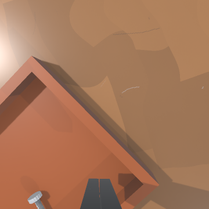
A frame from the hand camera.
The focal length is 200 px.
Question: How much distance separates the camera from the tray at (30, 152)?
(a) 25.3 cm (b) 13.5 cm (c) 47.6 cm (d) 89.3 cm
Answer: b

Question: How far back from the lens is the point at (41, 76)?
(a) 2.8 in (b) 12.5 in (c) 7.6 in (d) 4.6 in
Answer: d

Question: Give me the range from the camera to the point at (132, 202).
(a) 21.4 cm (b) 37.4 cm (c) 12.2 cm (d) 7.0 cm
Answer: c

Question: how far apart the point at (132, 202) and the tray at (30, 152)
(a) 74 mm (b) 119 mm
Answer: a

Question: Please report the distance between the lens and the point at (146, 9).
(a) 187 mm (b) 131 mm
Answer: b

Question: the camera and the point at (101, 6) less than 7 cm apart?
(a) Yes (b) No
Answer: b

